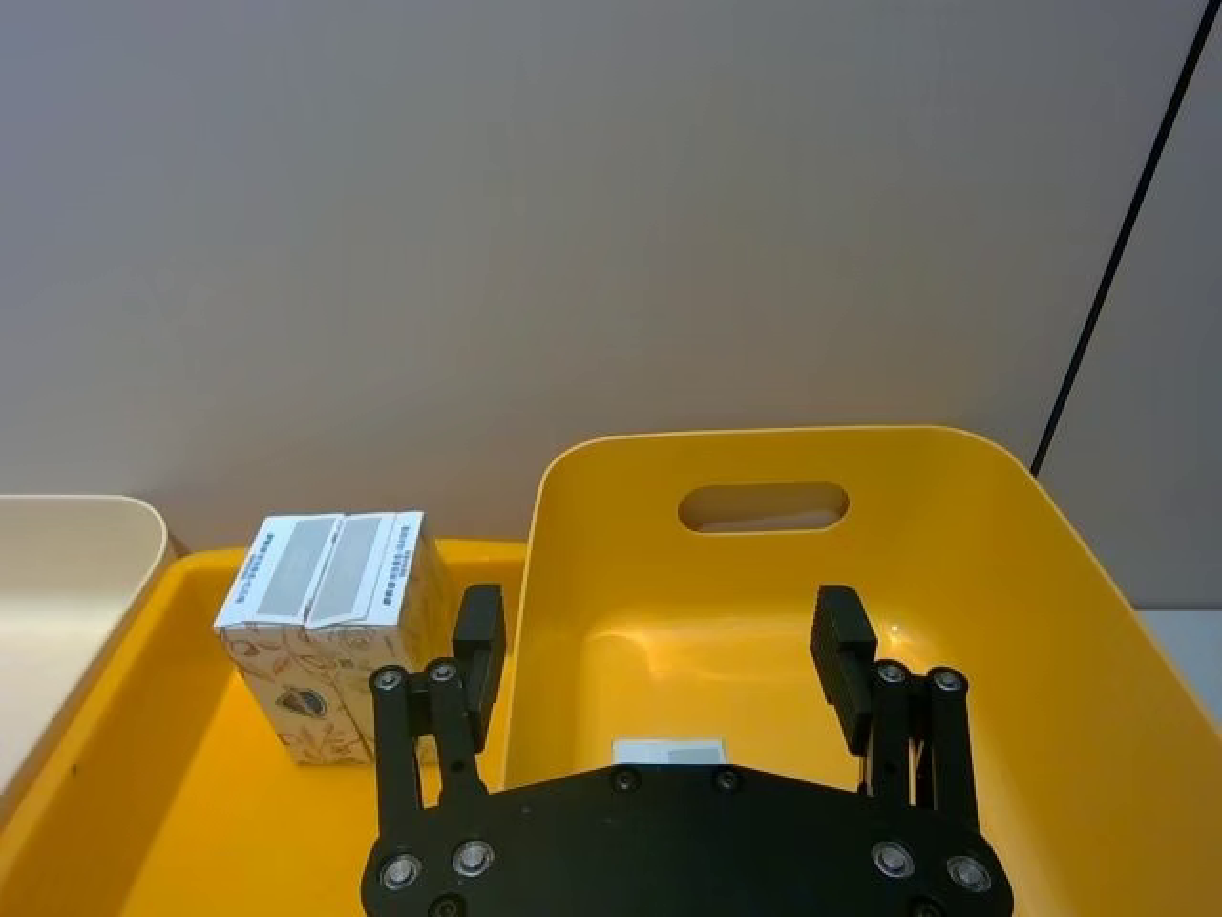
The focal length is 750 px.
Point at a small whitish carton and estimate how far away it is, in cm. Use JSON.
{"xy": [260, 621], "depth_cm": 27.6}
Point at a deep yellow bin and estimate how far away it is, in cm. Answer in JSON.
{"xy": [663, 629], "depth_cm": 38.9}
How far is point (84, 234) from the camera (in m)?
0.292
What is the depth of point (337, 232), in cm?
28.9
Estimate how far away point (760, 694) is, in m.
0.362
